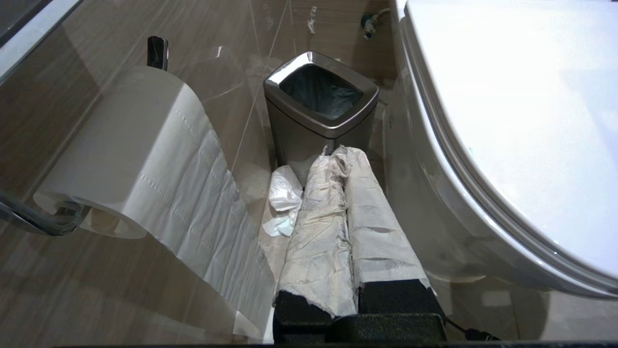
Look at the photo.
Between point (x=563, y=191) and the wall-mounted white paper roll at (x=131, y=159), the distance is 0.412 metres.
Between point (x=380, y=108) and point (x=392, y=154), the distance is 0.307 metres.
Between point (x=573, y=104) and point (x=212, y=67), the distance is 0.490 metres.
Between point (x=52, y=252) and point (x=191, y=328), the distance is 0.299 metres.
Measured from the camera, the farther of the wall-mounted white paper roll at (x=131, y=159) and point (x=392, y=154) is point (x=392, y=154).
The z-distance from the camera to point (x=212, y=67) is 0.455 metres.
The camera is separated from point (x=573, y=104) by 0.399 metres.
